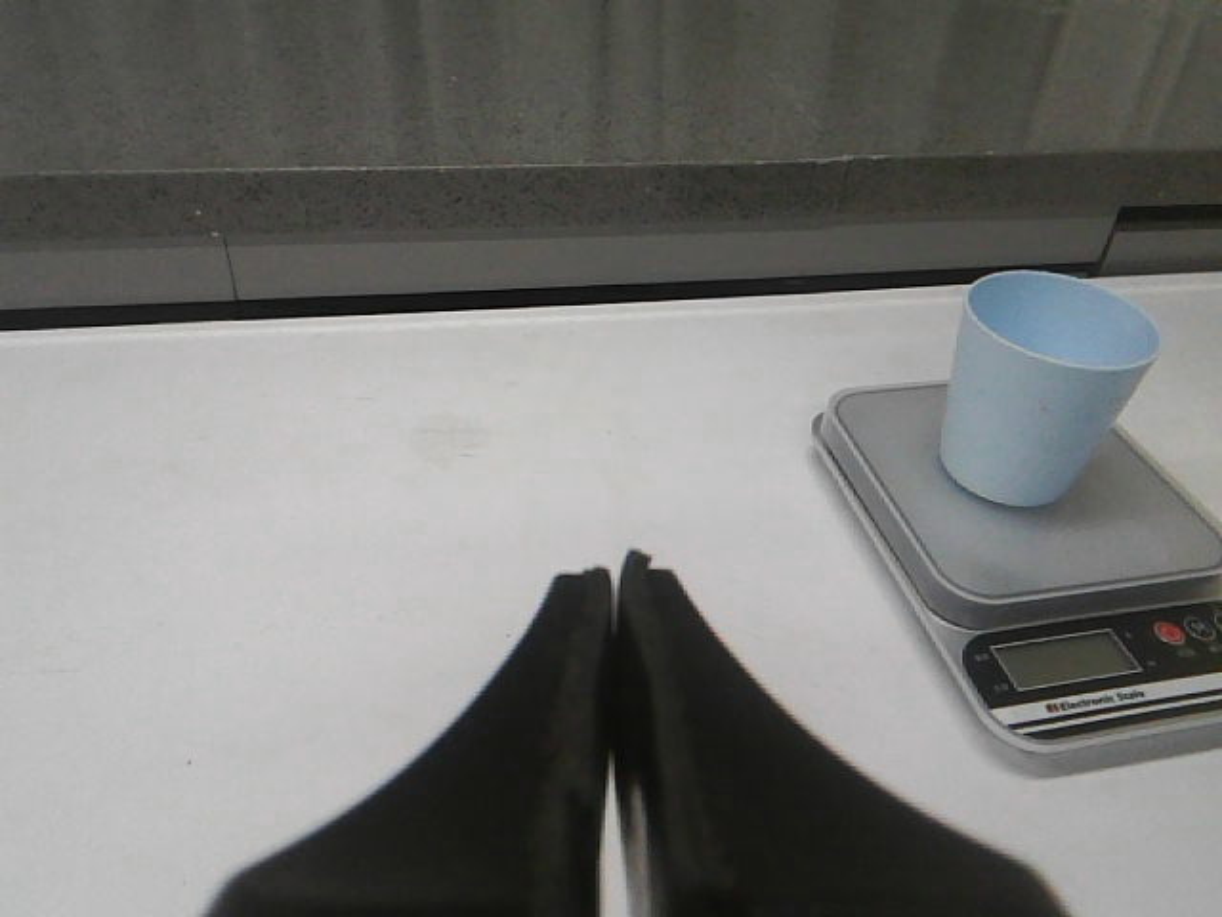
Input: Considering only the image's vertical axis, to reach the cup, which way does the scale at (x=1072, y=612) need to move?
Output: Up.
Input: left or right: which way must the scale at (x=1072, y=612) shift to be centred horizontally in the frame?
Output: Left.
